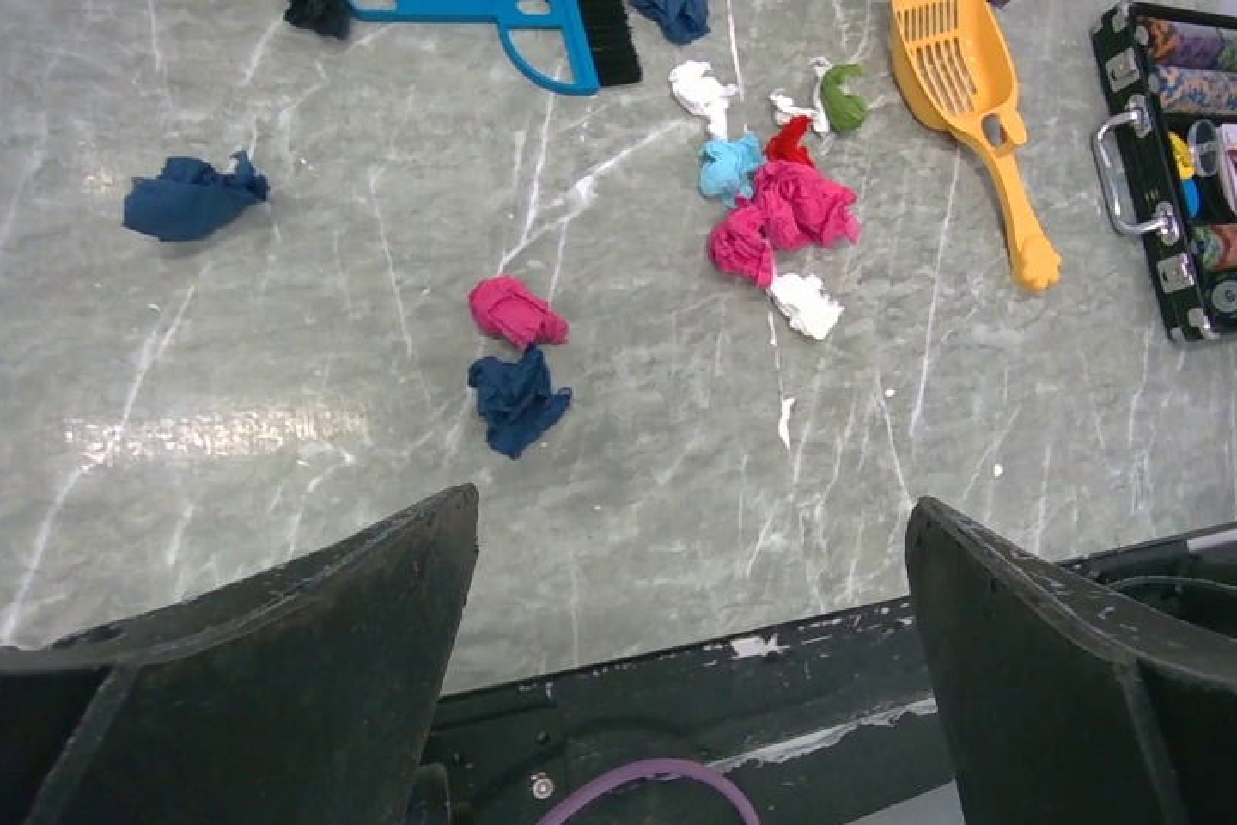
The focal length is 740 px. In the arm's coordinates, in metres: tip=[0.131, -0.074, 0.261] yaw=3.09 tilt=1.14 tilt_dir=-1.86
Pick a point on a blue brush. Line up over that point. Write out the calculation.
Blue brush: at (597, 42)
Spot straight below the gripper: (480, 537)
Offset right in the picture ≈ 0.045 m
Offset up in the picture ≈ 0.292 m
Picture right, in the arm's axes = (cos(yaw), sin(yaw)) = (cos(3.09), sin(3.09)) = (-0.999, 0.052)
Picture up, in the arm's axes = (-sin(yaw), cos(yaw)) = (-0.052, -0.999)
Move = offset right × picture right + offset up × picture up = 0.045 × (-0.999, 0.052) + 0.292 × (-0.052, -0.999) = (-0.060, -0.289) m
Target = tip + move = (0.131, -0.074) + (-0.060, -0.289) = (0.071, -0.363) m
Length of the move = √((-0.060)² + (-0.289)²) = 0.295 m
Lined up before moving (within 0.02 m)? 0.295 ≥ 0.02, so no
